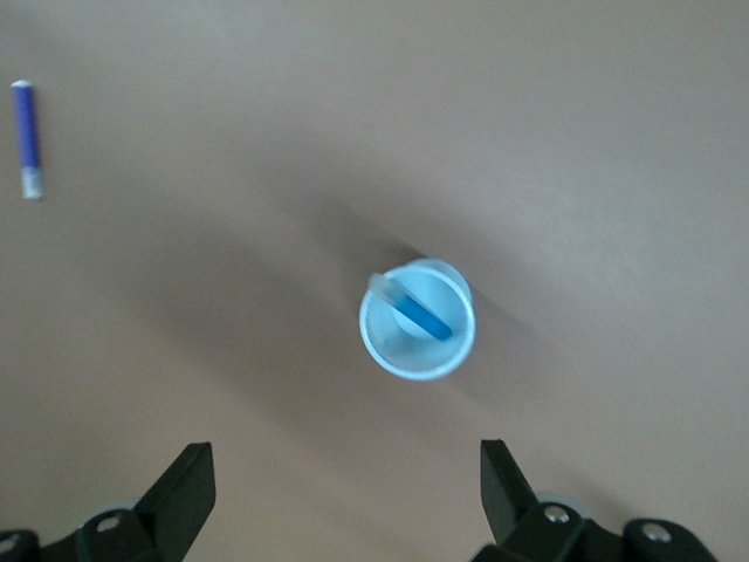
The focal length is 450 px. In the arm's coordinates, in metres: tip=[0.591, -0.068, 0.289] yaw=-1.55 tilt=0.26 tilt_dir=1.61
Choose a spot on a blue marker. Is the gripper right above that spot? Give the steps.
Blue marker: pixel (419, 315)
Spot straight below the gripper: (432, 320)
Error right in the picture ≈ -0.009 m
Error up in the picture ≈ 0.006 m
Picture right, in the arm's axes = (cos(yaw), sin(yaw)) = (cos(-1.55), sin(-1.55)) = (0.021, -1.000)
Picture up, in the arm's axes = (-sin(yaw), cos(yaw)) = (1.000, 0.021)
Move = error right × picture right + error up × picture up = -0.009 × (0.021, -1.000) + 0.006 × (1.000, 0.021) = (0.006, 0.009) m
Goal = tip + move = (0.591, -0.068) + (0.006, 0.009) = (0.597, -0.059) m
Length of the move = √(0.006² + 0.009²) = 0.011 m
Lined up (within 0.02 m)? 0.011 < 0.02, so yes
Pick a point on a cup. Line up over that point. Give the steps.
Cup: pixel (386, 351)
Spot straight below the gripper: (432, 320)
Error right in the picture ≈ -0.033 m
Error up in the picture ≈ -0.022 m
Picture right, in the arm's axes = (cos(yaw), sin(yaw)) = (cos(-1.55), sin(-1.55)) = (0.021, -1.000)
Picture up, in the arm's axes = (-sin(yaw), cos(yaw)) = (1.000, 0.021)
Move = error right × picture right + error up × picture up = -0.033 × (0.021, -1.000) + (-0.022) × (1.000, 0.021) = (-0.023, 0.033) m
Goal = tip + move = (0.591, -0.068) + (-0.023, 0.033) = (0.568, -0.035) m
Length of the move = √((-0.023)² + 0.033²) = 0.040 m
Lined up before moving (within 0.02 m)? 0.040 ≥ 0.02, so no
